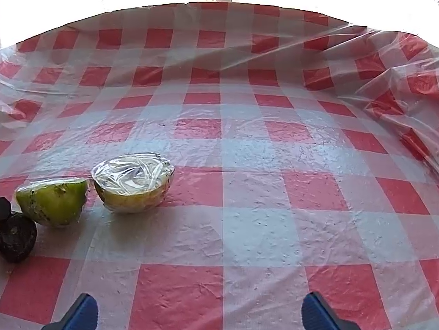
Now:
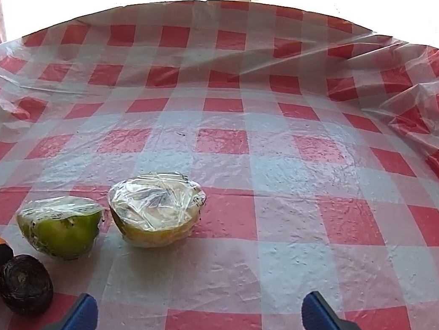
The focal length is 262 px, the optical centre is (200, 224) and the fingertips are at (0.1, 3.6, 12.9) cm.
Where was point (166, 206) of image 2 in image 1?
[139, 177]
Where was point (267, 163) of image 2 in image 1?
[237, 144]
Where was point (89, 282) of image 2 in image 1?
[75, 246]
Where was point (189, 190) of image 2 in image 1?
[160, 164]
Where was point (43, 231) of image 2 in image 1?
[41, 198]
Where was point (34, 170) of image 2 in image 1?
[30, 162]
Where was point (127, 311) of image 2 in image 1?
[106, 267]
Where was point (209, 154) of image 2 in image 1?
[185, 139]
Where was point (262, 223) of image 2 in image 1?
[228, 193]
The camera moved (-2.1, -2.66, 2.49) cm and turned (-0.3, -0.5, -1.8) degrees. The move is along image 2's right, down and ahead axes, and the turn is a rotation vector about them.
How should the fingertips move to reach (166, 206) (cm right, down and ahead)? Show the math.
Match in image 1: (139, 177)
Lens distortion: too large to triangulate
Depth ~ 16.5 cm
Right of the camera = (x - centre x) * depth / focal length = (166 - 200) * 16.5 / 262 = -2.1 cm
Down from the camera = (y - centre y) * depth / focal length = (206 - 224) * 16.5 / 262 = -1.1 cm
Offset = (right, down, depth) - fingertips = (-2.1, -1.1, 16.5) - (0.1, 3.6, 12.9) = (-2.2, -4.7, 3.6) cm
Between the fingers? no
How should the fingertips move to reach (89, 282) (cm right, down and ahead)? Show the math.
Match in image 1: (75, 246)
Lens distortion: too large to triangulate
Depth ~ 16.5 cm
Right of the camera ~ -7.6 cm
Down from the camera ~ 4.0 cm
Offset = (right, down, depth) - fingertips = (-7.6, 4.0, 16.5) - (0.1, 3.6, 12.9) = (-7.7, 0.4, 3.6) cm
Between the fingers? no
